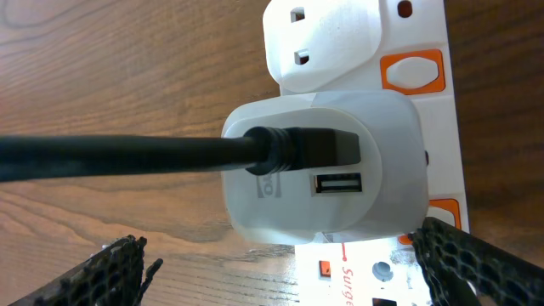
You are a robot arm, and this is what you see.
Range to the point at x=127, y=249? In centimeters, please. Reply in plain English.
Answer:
Looks like 8.9 centimeters.
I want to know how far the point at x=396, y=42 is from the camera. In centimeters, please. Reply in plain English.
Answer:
Roughly 10.1 centimeters.
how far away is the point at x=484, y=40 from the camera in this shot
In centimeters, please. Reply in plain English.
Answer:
Estimated at 11.0 centimeters.
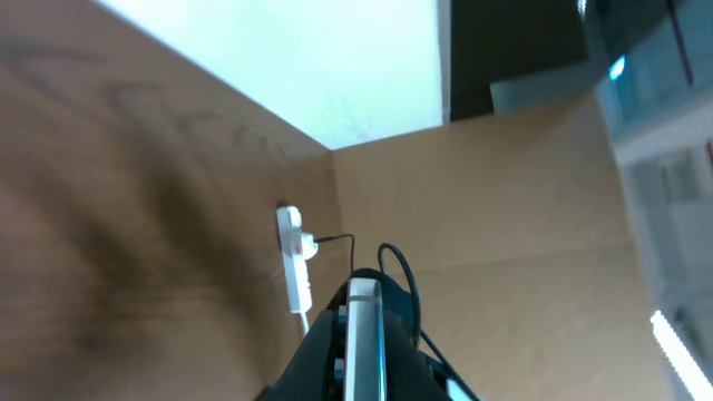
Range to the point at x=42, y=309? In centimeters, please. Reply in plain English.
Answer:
Looks like 28.4 centimeters.
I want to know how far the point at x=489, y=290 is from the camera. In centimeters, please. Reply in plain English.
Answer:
Roughly 98.6 centimeters.
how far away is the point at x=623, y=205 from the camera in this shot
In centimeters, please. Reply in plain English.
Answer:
Estimated at 90.2 centimeters.
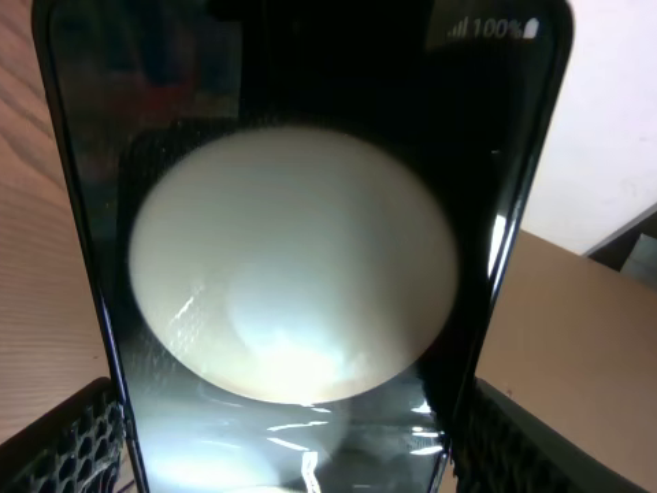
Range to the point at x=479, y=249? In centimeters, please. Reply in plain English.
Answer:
Looks like 7.5 centimeters.
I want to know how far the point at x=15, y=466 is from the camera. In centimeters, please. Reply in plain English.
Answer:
Roughly 5.7 centimeters.
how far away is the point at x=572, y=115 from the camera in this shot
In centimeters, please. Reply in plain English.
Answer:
Estimated at 52.7 centimeters.
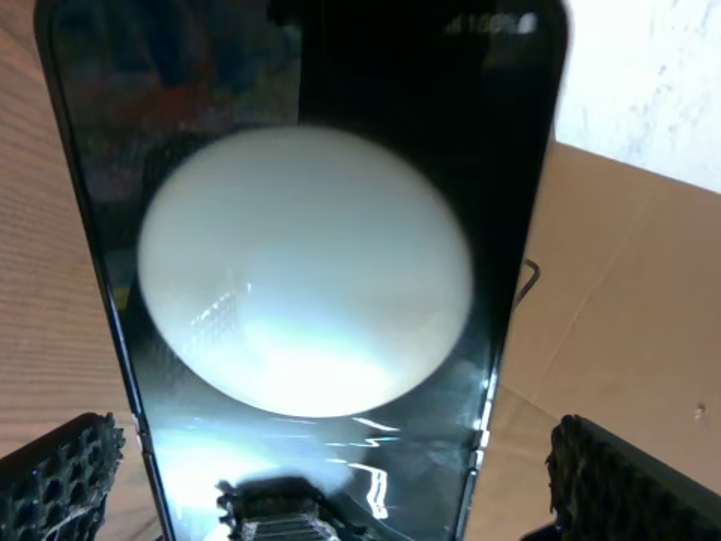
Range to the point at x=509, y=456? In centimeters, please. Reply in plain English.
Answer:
Looks like 75.9 centimeters.
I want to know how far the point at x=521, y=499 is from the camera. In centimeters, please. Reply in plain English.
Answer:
Roughly 73.6 centimeters.
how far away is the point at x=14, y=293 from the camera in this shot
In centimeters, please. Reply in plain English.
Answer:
Estimated at 21.0 centimeters.
